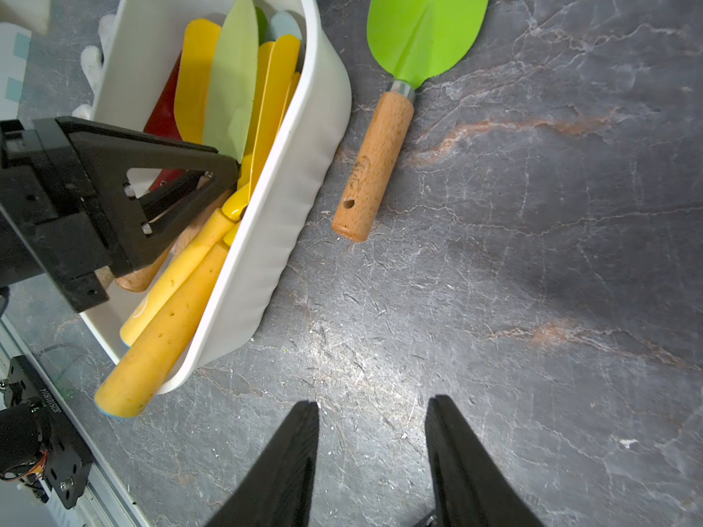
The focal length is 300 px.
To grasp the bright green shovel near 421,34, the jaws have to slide right.
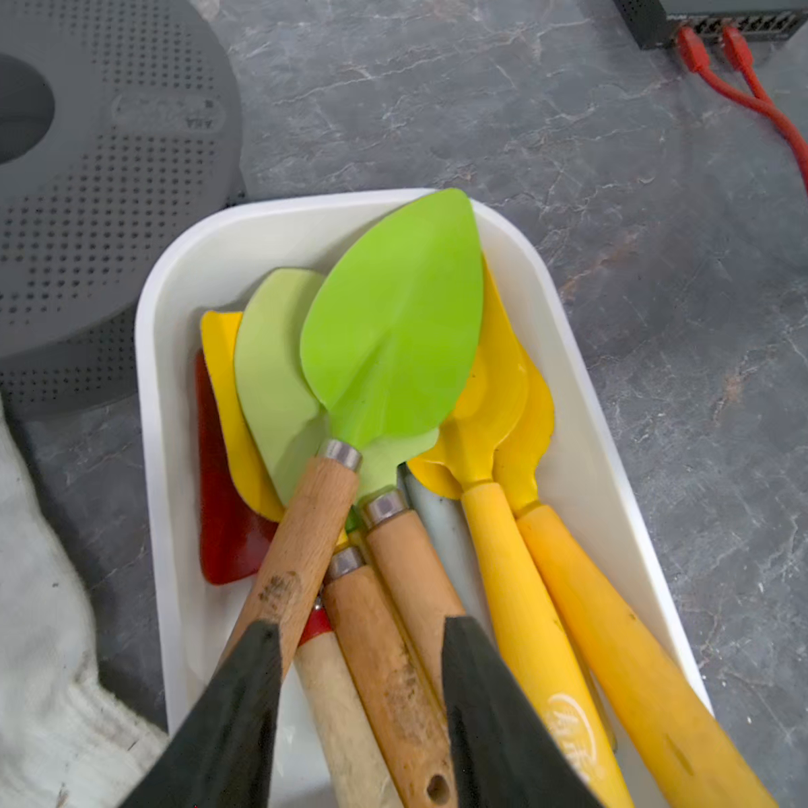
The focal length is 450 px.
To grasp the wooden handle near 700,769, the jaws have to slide right.
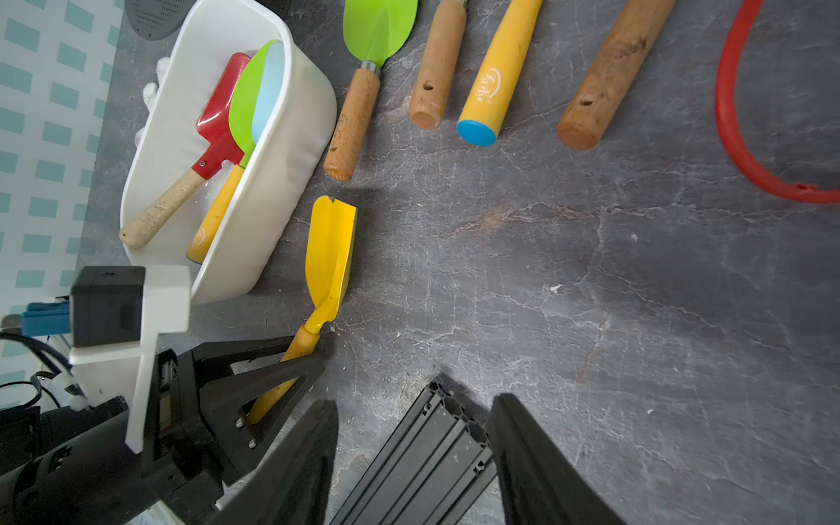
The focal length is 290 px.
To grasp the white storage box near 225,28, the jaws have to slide left.
